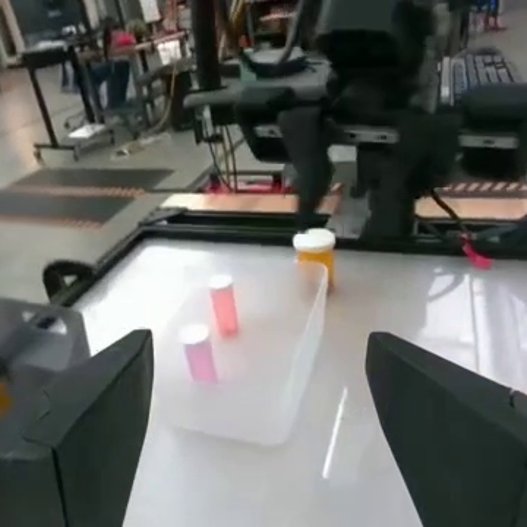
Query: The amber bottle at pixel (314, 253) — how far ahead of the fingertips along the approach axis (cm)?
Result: Approximately 38.9 cm.
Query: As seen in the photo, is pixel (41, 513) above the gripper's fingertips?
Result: No.
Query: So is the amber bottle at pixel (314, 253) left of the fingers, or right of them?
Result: Looks like right.
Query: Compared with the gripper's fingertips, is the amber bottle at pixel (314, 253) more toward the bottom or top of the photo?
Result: The amber bottle at pixel (314, 253) is nearer the top of the photo than the gripper's fingertips.
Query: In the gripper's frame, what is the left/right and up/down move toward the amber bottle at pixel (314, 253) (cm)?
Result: It's 9.0 cm right and 10.5 cm down.
